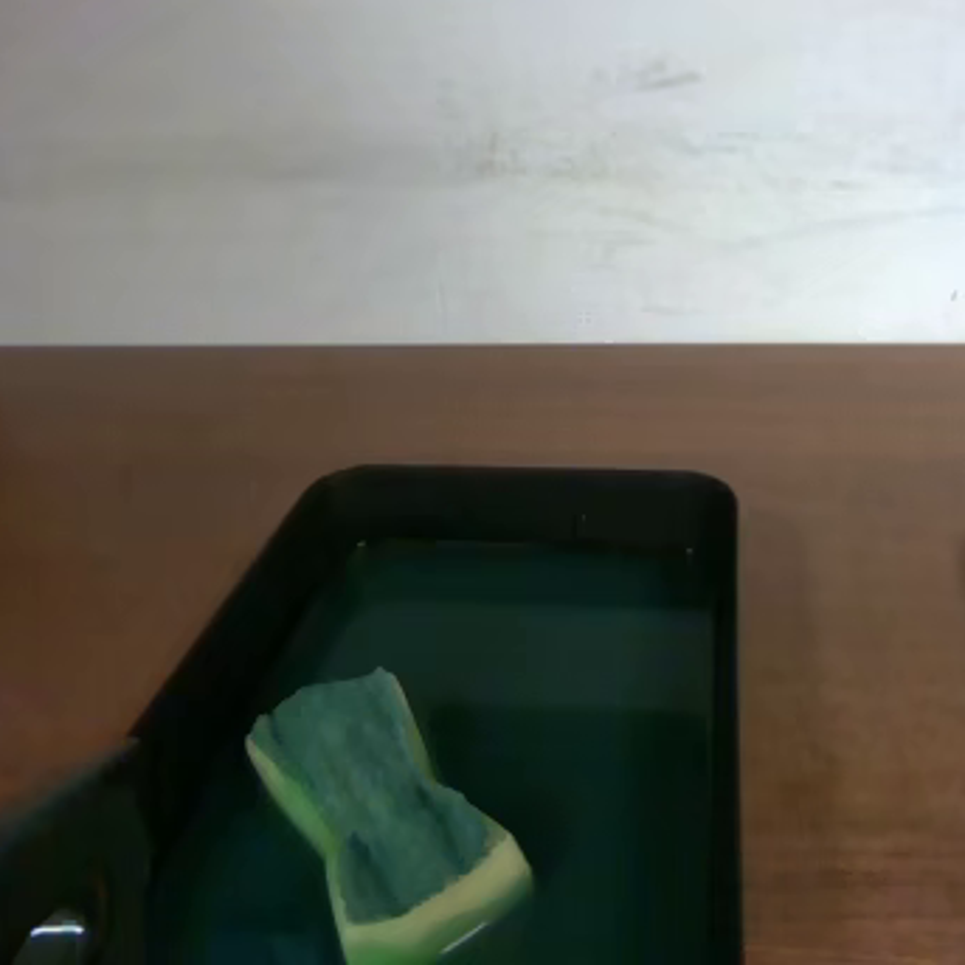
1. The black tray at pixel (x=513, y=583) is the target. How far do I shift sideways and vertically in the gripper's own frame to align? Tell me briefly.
Move 47 millimeters left and 152 millimeters down.
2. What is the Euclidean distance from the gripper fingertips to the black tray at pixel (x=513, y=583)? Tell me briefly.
Around 309 millimeters, I'd say.
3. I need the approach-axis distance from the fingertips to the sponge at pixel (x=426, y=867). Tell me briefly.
Roughly 109 millimeters ahead of the tips.
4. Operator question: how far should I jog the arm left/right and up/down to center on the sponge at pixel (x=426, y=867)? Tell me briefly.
Move 54 millimeters left and 143 millimeters down.
